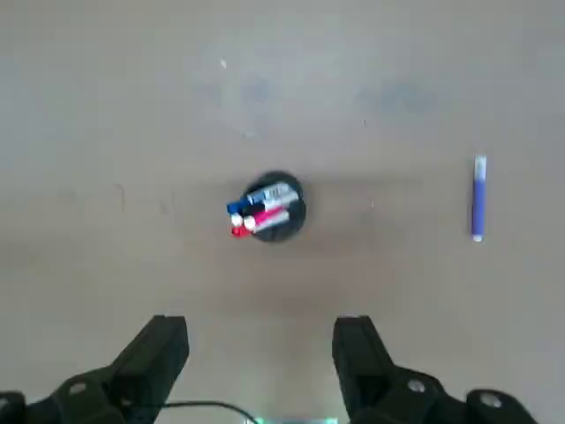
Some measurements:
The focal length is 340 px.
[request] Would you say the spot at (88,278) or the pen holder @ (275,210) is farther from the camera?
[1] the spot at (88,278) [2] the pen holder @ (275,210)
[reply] 1
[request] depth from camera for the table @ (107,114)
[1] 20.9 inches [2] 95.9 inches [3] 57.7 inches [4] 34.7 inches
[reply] 1
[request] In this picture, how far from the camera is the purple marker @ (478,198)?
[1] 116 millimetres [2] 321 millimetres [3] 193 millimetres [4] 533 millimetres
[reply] 4
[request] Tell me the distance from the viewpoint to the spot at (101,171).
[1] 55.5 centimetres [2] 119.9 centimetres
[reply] 1
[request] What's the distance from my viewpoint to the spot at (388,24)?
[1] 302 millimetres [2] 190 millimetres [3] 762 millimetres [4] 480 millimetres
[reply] 4
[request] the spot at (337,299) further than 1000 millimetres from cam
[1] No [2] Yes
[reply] 1
